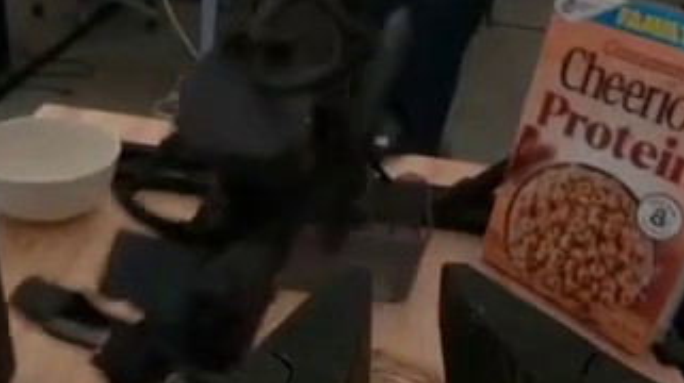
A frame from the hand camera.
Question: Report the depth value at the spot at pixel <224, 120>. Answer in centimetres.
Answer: 30.6 cm

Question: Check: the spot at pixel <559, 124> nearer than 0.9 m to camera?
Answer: Yes

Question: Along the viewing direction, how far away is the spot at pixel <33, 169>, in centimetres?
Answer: 75.2 cm

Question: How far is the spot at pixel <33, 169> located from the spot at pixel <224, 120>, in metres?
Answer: 0.528 m

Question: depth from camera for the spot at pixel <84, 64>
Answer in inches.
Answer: 131.2 in

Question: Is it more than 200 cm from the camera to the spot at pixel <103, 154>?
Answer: No

